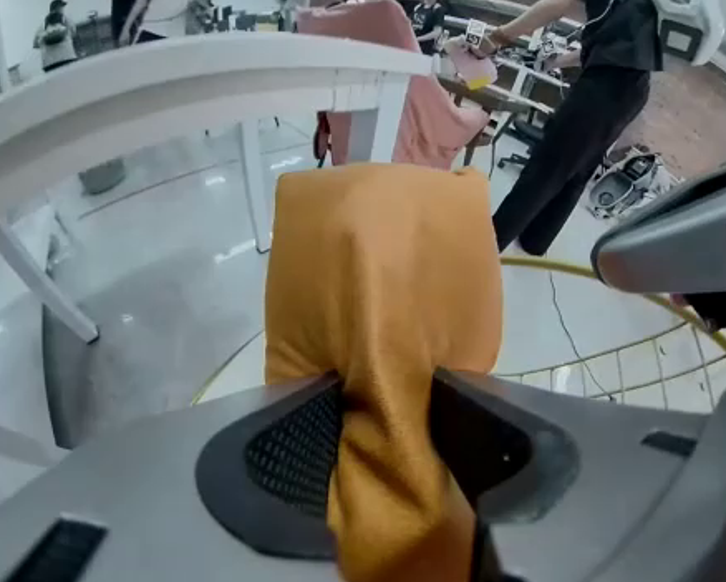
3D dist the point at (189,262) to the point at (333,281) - 1.065 m
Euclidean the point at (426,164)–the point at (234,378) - 0.936 m
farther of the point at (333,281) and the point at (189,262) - the point at (189,262)
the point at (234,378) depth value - 0.281 m
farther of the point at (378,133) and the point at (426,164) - the point at (426,164)
